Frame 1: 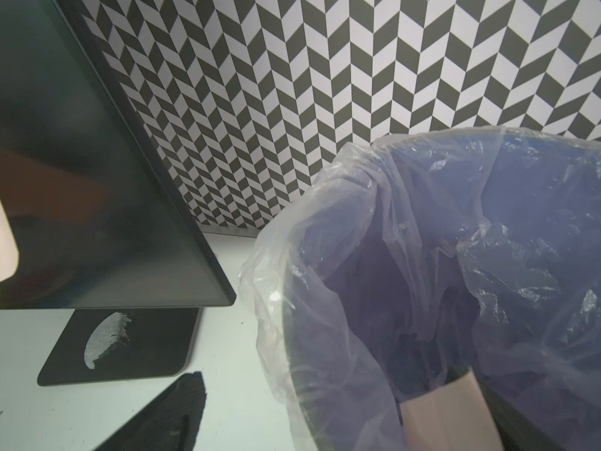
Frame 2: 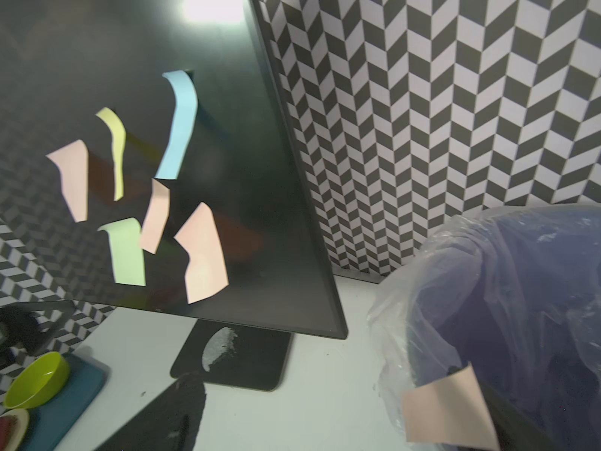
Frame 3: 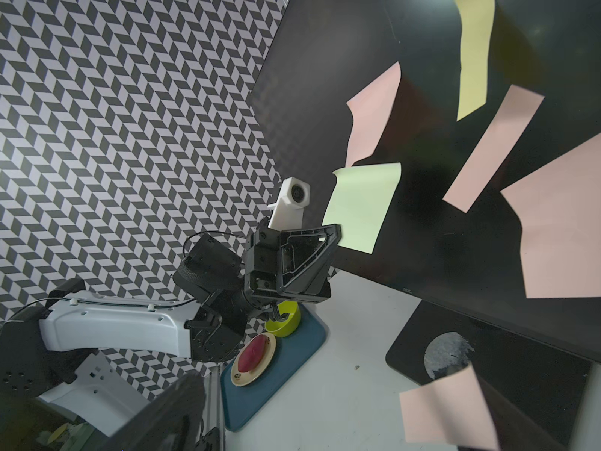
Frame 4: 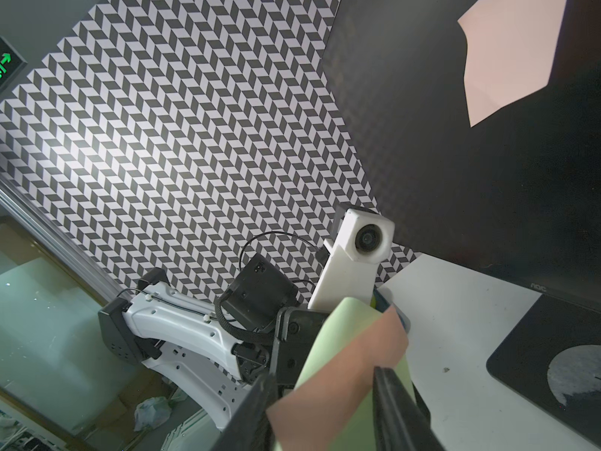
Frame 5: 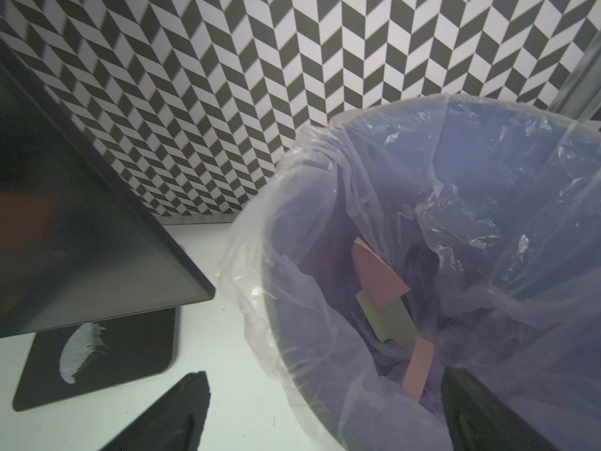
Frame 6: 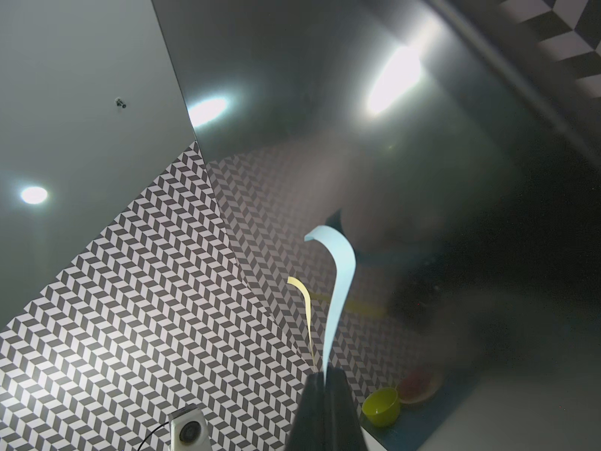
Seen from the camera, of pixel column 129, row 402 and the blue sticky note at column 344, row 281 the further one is pixel column 129, row 402.
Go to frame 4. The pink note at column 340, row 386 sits 8 centimetres from the camera.
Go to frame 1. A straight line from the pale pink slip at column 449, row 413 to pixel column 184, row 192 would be 55 centimetres long.
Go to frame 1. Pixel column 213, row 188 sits 50 centimetres from the camera.
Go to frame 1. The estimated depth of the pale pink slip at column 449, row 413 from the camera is 7 centimetres.
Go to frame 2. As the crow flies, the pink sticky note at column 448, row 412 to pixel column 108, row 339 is 82 centimetres.
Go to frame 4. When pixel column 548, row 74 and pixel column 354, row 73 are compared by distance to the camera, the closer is pixel column 548, row 74.
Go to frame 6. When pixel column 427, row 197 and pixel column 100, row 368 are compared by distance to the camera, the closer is pixel column 427, row 197.
